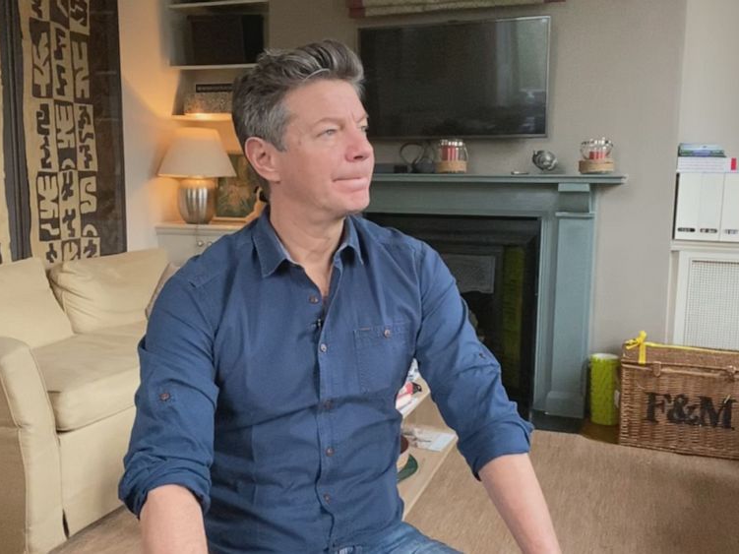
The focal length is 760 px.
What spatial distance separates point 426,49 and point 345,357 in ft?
8.53

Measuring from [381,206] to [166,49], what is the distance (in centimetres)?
167

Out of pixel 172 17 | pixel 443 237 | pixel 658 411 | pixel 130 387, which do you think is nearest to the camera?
pixel 130 387

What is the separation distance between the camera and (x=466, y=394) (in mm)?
1152

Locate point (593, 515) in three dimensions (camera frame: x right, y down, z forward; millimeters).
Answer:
(715, 759, 2411)

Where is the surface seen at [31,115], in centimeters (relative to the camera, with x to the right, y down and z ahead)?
(-151, -72, 338)

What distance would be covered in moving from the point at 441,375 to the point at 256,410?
0.97 feet

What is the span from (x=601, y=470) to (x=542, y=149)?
1421mm

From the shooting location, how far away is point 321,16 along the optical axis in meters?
3.67

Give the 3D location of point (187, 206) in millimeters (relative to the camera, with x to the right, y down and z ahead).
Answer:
(-1006, -392, 4179)

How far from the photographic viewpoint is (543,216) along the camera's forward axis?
330cm

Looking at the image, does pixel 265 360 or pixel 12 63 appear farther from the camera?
pixel 12 63

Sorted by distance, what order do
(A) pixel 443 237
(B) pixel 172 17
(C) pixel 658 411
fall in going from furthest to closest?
(B) pixel 172 17 > (A) pixel 443 237 > (C) pixel 658 411

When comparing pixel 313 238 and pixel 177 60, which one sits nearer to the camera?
pixel 313 238

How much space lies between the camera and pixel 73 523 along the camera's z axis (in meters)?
2.20

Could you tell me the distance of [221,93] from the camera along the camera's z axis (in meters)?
4.21

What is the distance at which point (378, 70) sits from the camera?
354 centimetres

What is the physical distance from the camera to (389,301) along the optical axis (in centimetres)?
118

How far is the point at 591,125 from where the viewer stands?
10.8 feet

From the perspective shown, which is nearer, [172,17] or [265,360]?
[265,360]

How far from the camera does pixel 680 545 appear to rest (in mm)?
2231

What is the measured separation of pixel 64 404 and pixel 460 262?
195cm

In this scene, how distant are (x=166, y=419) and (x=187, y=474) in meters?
0.08
